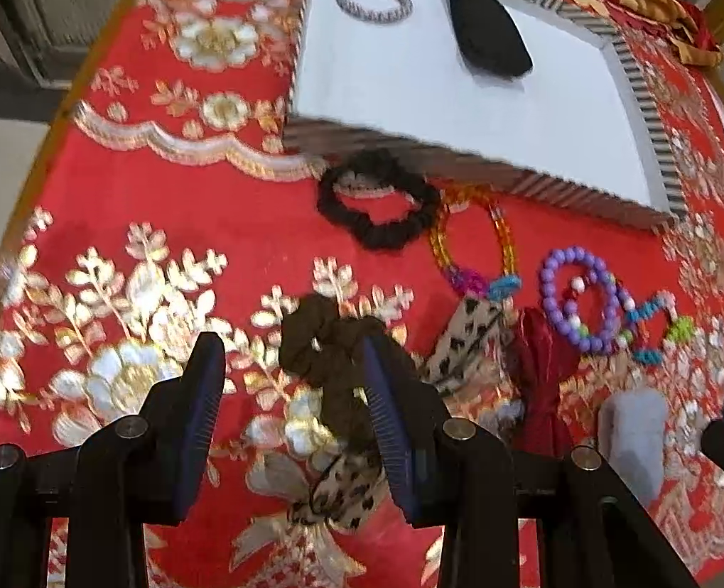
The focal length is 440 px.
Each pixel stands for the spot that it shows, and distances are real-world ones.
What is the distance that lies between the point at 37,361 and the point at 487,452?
0.216m

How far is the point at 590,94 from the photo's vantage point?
1.139ft

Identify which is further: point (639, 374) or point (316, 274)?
point (639, 374)

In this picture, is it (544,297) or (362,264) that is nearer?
(362,264)

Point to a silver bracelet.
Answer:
(372, 1)

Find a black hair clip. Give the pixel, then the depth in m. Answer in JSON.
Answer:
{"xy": [487, 30], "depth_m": 0.288}

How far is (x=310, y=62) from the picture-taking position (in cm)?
27.0

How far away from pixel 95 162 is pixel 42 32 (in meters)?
1.161

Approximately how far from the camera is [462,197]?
0.271 metres

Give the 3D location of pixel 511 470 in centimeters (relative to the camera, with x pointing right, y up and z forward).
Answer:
(2.9, -3.3, 7.4)

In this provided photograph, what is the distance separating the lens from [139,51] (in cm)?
23.2

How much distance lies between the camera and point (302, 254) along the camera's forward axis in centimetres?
23.7

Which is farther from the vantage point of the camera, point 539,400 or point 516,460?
point 539,400

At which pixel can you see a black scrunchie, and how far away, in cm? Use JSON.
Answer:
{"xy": [376, 206], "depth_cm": 25.6}

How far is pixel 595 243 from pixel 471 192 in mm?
114

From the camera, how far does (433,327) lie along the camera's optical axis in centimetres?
24.6

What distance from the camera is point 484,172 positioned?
0.835 feet

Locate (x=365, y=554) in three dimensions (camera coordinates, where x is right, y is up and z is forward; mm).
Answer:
(7, -141, 207)

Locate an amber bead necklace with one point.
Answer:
(472, 238)

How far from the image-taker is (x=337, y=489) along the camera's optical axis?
170 mm

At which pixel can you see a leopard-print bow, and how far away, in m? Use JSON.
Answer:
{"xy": [337, 405], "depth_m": 0.205}

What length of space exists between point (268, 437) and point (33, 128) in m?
1.337

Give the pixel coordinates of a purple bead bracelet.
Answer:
(578, 300)
